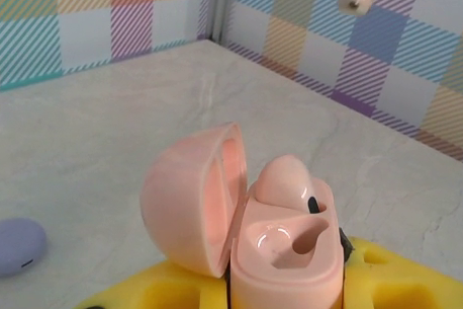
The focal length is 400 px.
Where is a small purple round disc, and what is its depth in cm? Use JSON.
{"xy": [12, 244], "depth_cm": 31.2}
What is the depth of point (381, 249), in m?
0.080
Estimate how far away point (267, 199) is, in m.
0.085
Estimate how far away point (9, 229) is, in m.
0.322
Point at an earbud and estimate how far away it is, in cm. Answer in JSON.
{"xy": [284, 183], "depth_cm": 8.4}
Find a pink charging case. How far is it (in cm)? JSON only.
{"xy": [201, 214], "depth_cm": 6.2}
